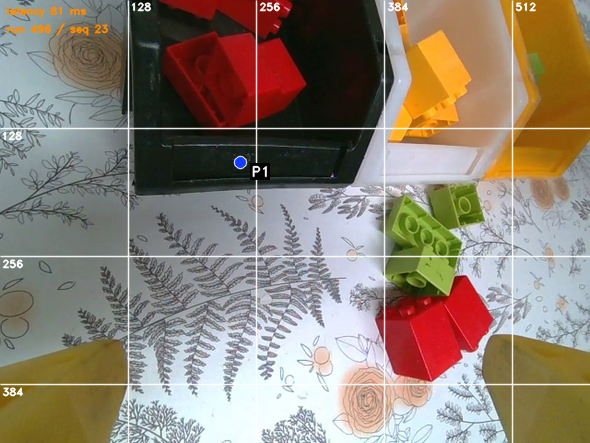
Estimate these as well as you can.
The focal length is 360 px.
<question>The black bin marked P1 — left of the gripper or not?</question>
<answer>Yep</answer>
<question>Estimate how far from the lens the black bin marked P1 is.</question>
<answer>6.9 inches</answer>
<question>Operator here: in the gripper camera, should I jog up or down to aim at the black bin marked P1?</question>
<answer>Up</answer>
